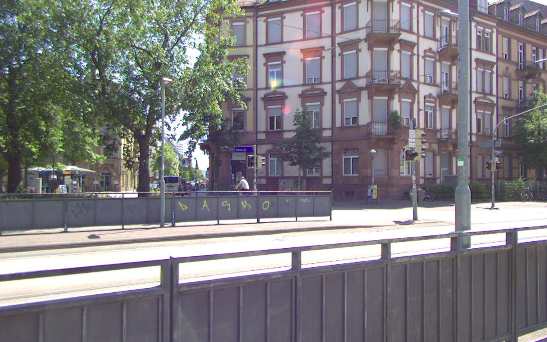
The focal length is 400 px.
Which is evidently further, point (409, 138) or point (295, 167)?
point (295, 167)

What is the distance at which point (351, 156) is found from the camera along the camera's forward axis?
31.4 metres

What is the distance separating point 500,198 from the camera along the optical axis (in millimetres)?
29372

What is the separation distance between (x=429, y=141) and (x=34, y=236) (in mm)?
30335

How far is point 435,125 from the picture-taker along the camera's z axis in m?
33.4

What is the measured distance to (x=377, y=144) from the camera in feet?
100.0

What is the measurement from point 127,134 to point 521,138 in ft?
124

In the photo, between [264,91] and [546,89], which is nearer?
[264,91]

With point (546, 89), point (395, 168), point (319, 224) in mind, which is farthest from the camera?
point (546, 89)

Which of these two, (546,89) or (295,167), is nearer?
(295,167)

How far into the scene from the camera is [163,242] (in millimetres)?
9126

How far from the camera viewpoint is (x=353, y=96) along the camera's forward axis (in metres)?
30.9

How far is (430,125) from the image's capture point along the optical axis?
108 ft

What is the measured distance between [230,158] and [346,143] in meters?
10.2

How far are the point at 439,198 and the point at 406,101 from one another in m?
7.80

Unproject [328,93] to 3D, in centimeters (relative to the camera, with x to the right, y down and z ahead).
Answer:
(440, -596, 3221)

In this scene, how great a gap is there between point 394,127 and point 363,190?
17.1ft

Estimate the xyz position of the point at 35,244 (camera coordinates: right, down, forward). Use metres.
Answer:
(-4.99, 1.48, 8.23)

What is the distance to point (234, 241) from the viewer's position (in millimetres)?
9353

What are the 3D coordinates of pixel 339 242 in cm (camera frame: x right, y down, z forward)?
(154, 159, 924)

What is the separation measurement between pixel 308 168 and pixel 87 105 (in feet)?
65.1

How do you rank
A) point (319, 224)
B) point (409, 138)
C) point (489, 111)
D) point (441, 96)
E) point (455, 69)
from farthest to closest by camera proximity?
point (489, 111)
point (441, 96)
point (409, 138)
point (319, 224)
point (455, 69)

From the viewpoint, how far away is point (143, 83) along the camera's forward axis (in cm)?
2049
